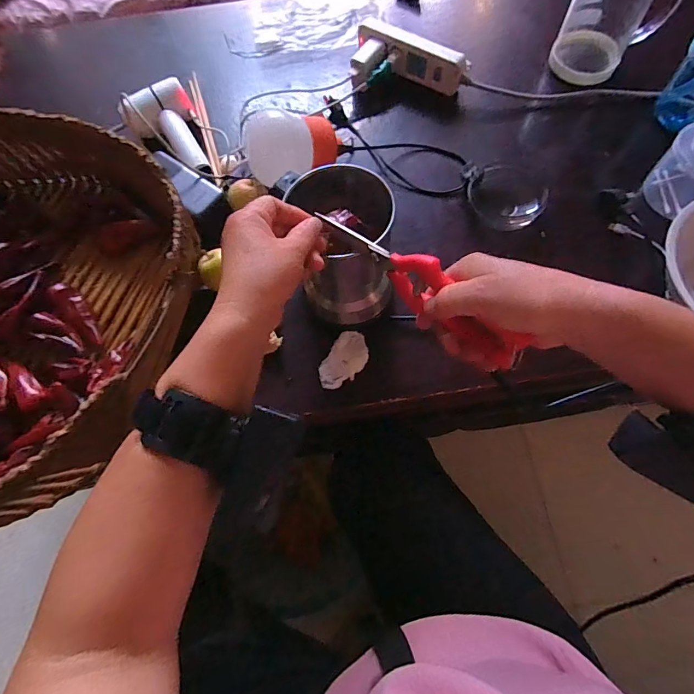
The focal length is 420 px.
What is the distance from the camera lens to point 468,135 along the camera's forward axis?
620mm

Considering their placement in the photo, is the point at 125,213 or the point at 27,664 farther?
the point at 125,213

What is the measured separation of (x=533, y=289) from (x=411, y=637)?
35.0 centimetres

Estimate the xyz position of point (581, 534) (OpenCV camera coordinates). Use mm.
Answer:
(494, 389, 885)

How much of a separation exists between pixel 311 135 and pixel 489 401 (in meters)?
0.41

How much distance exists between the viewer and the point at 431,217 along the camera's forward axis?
1.821 ft

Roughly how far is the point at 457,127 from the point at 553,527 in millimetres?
817

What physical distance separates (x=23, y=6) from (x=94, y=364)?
4.157ft

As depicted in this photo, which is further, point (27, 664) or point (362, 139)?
point (362, 139)

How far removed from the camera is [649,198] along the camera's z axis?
1.826ft

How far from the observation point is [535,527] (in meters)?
0.90

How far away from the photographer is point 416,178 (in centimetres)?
58.3

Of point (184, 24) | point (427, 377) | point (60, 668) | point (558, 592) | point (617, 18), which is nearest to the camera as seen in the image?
point (60, 668)

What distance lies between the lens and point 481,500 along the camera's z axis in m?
0.90

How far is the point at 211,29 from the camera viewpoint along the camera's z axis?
72.7cm

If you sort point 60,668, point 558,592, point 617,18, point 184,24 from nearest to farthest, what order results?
point 60,668 → point 617,18 → point 184,24 → point 558,592

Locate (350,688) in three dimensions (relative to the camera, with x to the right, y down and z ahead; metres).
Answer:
(0.004, 0.307, 0.394)

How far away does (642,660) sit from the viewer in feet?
3.08

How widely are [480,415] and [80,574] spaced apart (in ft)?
1.48

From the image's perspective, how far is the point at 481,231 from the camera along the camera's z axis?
0.55 metres

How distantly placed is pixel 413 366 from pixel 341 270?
0.16 meters

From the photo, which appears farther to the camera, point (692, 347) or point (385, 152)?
point (385, 152)

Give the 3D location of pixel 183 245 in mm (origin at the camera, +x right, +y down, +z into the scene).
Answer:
(-169, -108, 430)
